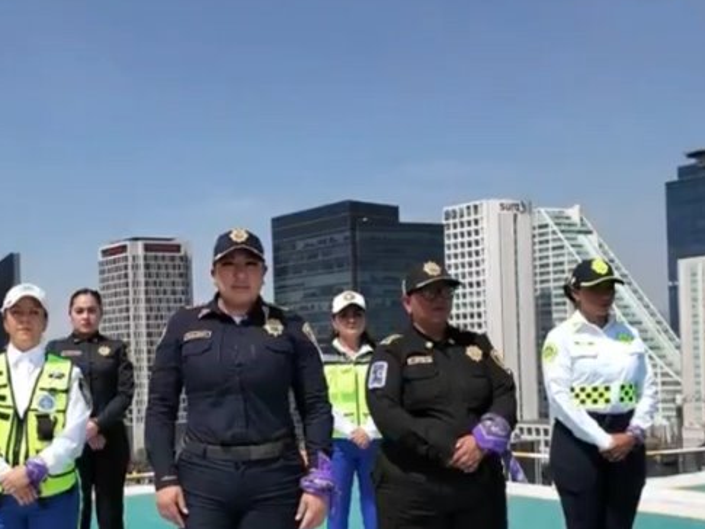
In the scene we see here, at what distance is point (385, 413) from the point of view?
12.9 feet

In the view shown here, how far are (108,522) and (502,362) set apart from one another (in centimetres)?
258

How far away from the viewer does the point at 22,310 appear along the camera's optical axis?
3990 mm

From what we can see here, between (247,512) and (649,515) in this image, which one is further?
(649,515)

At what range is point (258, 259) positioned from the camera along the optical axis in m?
3.62

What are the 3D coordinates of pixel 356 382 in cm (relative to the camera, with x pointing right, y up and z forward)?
(2, -71, 558)

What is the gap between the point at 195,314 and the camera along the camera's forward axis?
12.0 feet

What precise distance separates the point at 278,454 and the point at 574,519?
197cm

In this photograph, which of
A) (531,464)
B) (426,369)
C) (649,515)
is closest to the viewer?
(426,369)

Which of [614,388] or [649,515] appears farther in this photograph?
[649,515]

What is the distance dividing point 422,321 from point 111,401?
2.09 m

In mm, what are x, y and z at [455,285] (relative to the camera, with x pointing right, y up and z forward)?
(437, -95, 4079)

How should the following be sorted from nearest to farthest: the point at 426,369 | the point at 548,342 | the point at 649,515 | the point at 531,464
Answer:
the point at 426,369 < the point at 548,342 < the point at 649,515 < the point at 531,464

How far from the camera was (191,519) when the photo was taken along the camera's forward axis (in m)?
3.41

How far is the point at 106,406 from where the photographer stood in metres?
5.17

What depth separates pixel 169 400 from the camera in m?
3.57

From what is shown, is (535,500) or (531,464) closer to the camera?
(535,500)

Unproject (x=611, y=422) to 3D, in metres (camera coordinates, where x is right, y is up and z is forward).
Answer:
(1.27, -0.79, 4.74)

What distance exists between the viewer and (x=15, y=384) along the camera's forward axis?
3.94 meters

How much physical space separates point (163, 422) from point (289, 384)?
52cm

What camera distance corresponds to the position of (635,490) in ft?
15.7

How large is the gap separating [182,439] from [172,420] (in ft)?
0.34

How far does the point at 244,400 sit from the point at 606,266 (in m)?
2.13
